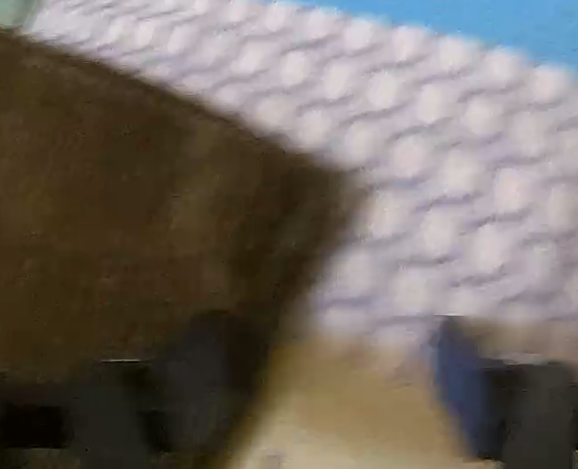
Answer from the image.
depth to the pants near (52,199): 20.6 cm
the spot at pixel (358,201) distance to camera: 17.7 cm
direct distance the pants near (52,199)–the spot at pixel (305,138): 8.5 cm
